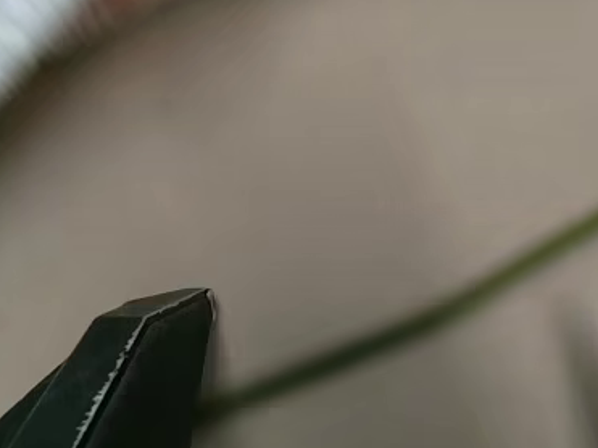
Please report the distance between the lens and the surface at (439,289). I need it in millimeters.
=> The camera is 108 millimeters from the surface at (439,289).
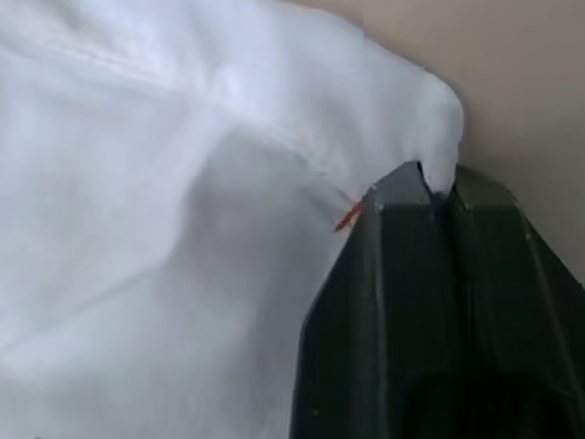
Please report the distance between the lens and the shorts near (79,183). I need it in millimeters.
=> The camera is 103 millimeters from the shorts near (79,183).
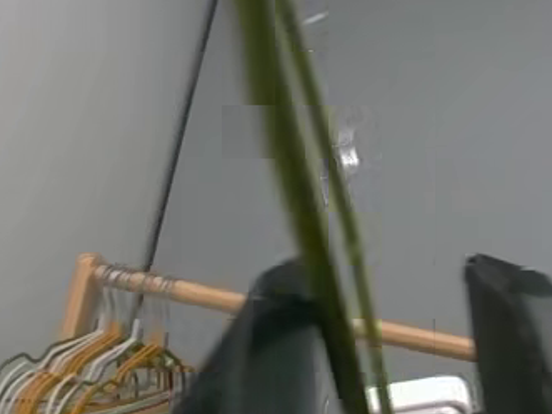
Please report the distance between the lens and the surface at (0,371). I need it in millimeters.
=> The camera is 708 millimeters from the surface at (0,371).
